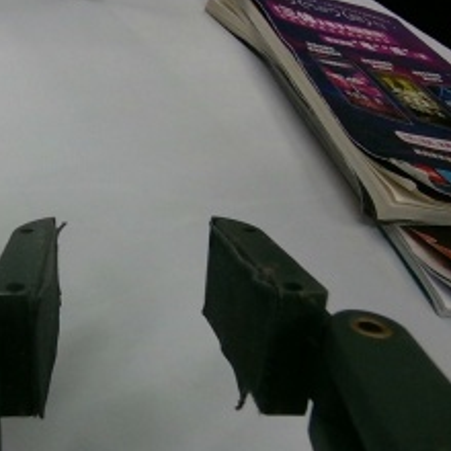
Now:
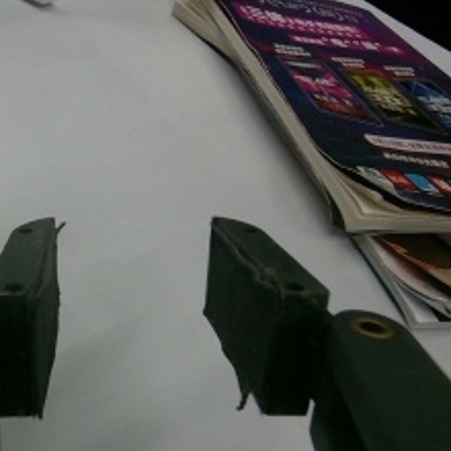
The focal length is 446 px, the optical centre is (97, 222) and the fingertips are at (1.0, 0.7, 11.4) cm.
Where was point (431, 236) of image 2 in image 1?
out of view
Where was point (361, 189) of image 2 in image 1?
[395, 178]
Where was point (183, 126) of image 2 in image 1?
[217, 113]
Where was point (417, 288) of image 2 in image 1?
[446, 275]
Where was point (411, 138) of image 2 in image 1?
[439, 138]
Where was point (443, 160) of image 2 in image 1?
out of view
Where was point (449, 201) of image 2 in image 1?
out of view
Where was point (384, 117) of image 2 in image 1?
[413, 117]
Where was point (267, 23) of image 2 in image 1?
[299, 23]
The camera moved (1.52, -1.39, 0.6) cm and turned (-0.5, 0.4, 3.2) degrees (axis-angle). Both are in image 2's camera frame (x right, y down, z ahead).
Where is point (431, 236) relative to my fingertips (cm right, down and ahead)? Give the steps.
Same point in image 1: out of view, so can't triangulate
Estimated depth ≈ 20.4 cm
Right of the camera ≈ 15.5 cm
Down from the camera ≈ 0.7 cm
Offset = (right, down, depth) - fingertips = (15.5, 0.7, 20.4) - (1.0, 0.7, 11.4) = (14.5, 0.0, 9.0) cm
Would closing now pinch that exact spot? no
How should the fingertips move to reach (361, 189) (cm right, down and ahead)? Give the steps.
Same point in image 1: (395, 178)
Lens distortion: small
Without the rotation = (395, 178) rotated by (0.5, -0.4, -3.2) degrees = (388, 158)
Parallax in y = 158 - 189 = -31 px
Pixels from centre = 158 - 222 = -64 px
Depth = (focal length · move down - pixels from centre · move ahead) / parallax = (446 · (-1.39) - (-64) · 0.6) / (-31) = (-619.94 - (-38.4)) / (-31) = -581.54 / (-31) = 18.8 cm
Right of the camera = (x - centre x) · depth / focal length = (361 - 97) · 18.8 / 446 = 11.1 cm
Down from the camera = (y - centre y) · depth / focal length = (189 - 222) · 18.8 / 446 = -1.4 cm
Offset = (right, down, depth) - fingertips = (11.1, -1.4, 18.8) - (1.0, 0.7, 11.4) = (10.1, -2.1, 7.4) cm
Would closing now pinch that exact spot? no
